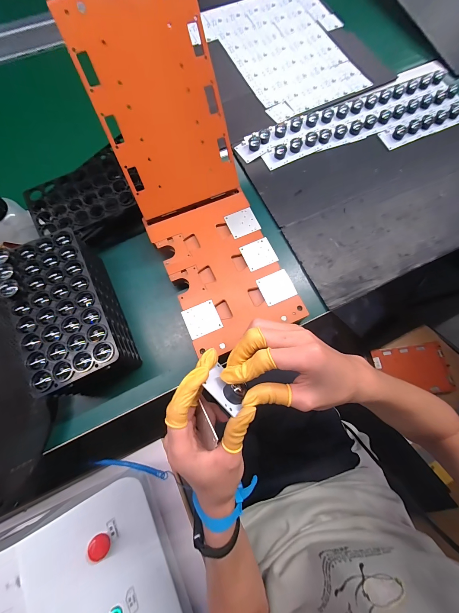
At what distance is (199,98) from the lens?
1.108ft

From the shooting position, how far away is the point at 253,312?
0.36 metres

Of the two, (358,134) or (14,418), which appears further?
(358,134)

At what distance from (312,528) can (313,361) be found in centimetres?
34.5

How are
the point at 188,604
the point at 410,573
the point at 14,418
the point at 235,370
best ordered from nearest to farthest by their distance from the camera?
the point at 235,370 < the point at 410,573 < the point at 14,418 < the point at 188,604

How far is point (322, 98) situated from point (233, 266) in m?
0.42

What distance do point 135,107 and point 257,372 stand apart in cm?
36.1

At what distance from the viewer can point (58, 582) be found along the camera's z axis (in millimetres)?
332

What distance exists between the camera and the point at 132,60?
300 millimetres

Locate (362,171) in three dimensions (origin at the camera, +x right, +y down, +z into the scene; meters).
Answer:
(0.245, -0.247, 0.463)

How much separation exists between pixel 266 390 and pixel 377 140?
0.53m

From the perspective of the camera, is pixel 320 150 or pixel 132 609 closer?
pixel 132 609

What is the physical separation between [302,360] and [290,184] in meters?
0.36

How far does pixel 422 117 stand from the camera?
0.49 meters

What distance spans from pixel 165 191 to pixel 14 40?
604 millimetres

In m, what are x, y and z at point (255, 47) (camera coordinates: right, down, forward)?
(0.056, -0.566, 0.552)

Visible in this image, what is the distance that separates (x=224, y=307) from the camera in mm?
366

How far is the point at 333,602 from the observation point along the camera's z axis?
0.28 m

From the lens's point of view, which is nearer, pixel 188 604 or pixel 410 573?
pixel 410 573

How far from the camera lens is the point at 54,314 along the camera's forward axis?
11.97 inches

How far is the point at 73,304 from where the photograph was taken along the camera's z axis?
0.31m

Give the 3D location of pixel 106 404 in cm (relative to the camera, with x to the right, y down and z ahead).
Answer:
(-18.1, 14.3, 36.9)

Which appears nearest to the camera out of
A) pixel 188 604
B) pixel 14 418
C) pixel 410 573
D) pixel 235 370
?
pixel 235 370
